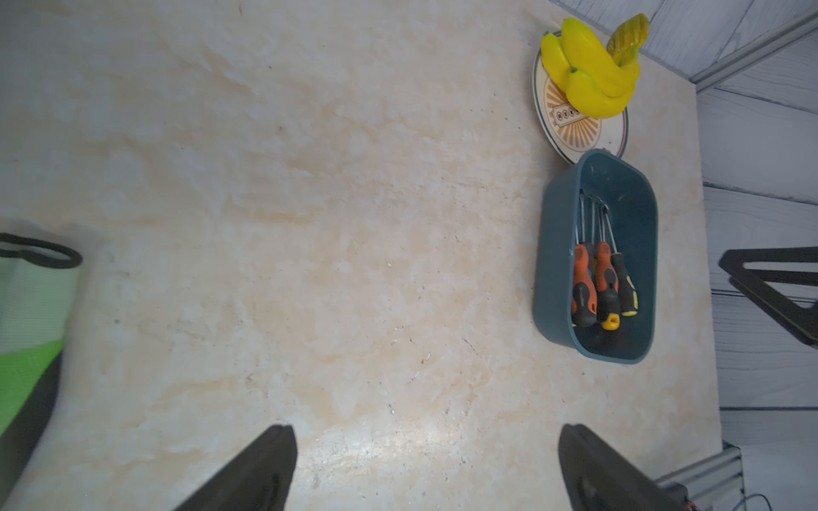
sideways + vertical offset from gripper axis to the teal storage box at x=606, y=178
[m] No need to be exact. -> 0.27 m to the right, 0.01 m up
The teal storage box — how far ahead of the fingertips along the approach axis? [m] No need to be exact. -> 0.36 m
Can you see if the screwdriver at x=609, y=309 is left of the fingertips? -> no
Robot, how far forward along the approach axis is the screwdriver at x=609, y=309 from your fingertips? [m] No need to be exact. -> 0.25 m
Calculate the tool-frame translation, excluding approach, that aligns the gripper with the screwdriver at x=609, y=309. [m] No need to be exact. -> 0.25 m to the right, 0.12 m down
